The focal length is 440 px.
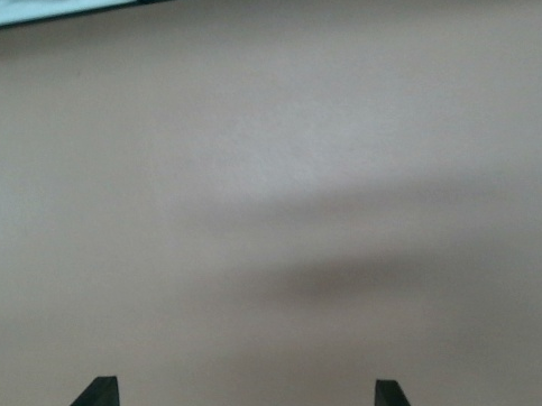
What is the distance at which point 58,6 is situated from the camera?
0.475 m

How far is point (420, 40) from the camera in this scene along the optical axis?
1.419ft

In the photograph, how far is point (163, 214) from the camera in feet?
1.560

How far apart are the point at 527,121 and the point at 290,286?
0.290 metres

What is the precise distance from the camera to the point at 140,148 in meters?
0.475

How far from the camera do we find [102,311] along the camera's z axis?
49.1 centimetres

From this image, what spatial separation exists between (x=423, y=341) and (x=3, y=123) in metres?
0.519

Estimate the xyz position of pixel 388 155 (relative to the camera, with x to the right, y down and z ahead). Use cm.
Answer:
(12.0, -4.8, 44.2)

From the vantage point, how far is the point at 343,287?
0.456 metres

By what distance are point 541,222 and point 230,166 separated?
0.322 metres

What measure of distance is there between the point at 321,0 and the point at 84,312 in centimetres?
42.4

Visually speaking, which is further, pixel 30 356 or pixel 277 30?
pixel 30 356

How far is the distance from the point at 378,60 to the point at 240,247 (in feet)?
0.780

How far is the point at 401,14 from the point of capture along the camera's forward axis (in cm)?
43.3

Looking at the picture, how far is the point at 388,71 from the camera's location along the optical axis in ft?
1.436

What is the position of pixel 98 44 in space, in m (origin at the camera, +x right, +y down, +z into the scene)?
(-0.183, -0.168, 0.474)

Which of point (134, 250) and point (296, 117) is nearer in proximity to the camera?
point (296, 117)

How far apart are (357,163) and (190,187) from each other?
0.178m

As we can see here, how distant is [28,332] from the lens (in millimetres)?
505

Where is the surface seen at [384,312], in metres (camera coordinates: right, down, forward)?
(0.120, 0.116, 0.452)
